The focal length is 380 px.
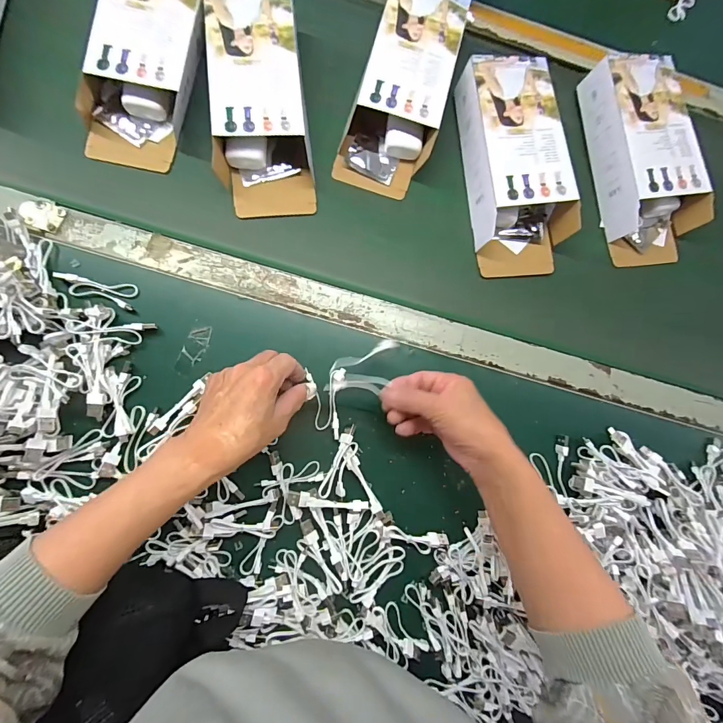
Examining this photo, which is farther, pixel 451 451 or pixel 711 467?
pixel 711 467

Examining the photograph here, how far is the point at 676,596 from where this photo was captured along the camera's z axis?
35.3 cm

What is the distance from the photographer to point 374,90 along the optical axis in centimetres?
43.0

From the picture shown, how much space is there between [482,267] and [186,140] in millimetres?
388

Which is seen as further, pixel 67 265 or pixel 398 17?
pixel 398 17

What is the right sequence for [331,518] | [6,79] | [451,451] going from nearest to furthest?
[451,451] → [331,518] → [6,79]

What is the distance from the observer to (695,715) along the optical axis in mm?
242

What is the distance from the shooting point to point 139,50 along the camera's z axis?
0.404m

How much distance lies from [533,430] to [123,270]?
0.490 metres

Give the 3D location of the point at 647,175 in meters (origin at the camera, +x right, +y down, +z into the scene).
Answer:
(0.341, -0.222, 0.453)

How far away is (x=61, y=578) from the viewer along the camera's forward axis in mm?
246

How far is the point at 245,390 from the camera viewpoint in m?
0.312

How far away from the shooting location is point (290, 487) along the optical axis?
394 mm

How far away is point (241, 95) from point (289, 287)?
0.210 m

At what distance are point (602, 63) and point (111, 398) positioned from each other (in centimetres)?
69.0

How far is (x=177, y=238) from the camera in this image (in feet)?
1.392

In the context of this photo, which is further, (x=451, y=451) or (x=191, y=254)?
(x=191, y=254)

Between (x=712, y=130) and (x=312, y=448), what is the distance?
716mm

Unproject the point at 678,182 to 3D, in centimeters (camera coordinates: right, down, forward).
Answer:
(38.2, -21.6, 45.7)

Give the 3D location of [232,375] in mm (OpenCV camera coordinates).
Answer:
(-109, 12, 322)

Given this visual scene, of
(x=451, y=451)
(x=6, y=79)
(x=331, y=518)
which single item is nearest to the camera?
(x=451, y=451)

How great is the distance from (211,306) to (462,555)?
0.373 meters

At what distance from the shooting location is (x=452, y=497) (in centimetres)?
41.4
